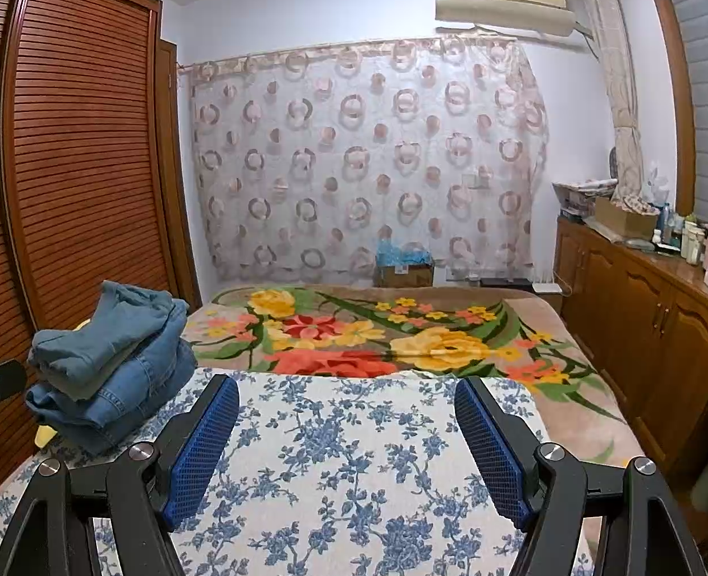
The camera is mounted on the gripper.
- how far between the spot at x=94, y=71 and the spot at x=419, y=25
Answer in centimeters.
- 196.6 cm
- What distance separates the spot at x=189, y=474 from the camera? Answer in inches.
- 3.2 in
